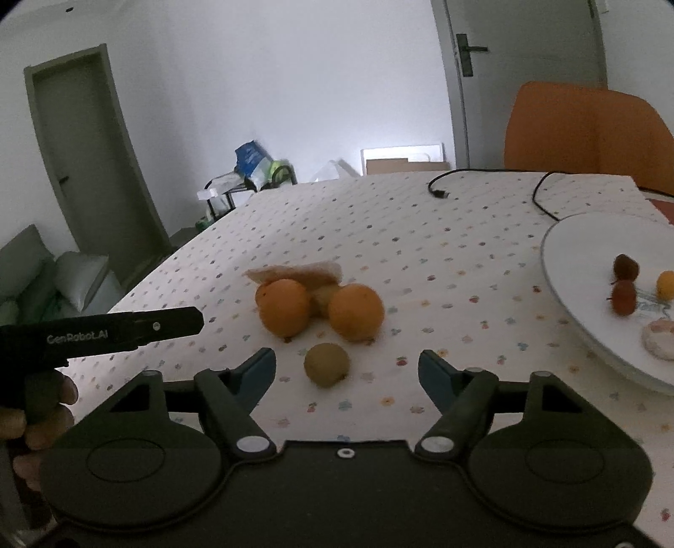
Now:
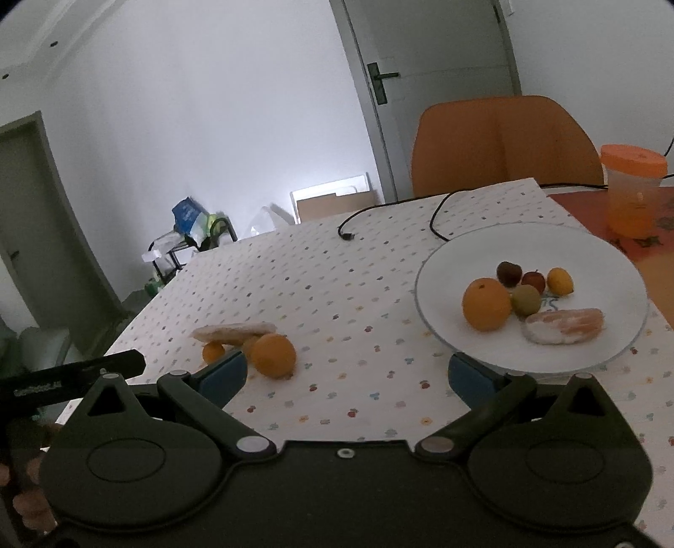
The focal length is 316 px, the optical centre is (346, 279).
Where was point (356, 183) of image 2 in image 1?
[430, 152]
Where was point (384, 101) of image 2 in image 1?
[470, 74]
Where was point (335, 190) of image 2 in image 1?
[408, 155]
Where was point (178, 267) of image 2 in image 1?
[233, 208]
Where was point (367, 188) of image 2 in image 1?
[440, 158]
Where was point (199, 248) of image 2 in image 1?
[258, 191]
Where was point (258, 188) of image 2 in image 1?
[328, 140]
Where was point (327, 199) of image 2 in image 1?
[398, 163]
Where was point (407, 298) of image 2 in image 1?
[517, 271]
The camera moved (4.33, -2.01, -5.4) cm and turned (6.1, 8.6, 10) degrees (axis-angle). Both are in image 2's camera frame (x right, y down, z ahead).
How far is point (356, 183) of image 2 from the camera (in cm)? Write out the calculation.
Match in image 1: (430, 152)
Lens distortion: too large to triangulate
Estimated depth ≈ 169.3 cm
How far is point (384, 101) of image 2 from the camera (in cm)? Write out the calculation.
Match in image 1: (470, 74)
Lens distortion: too large to triangulate
Estimated depth ≈ 143.2 cm
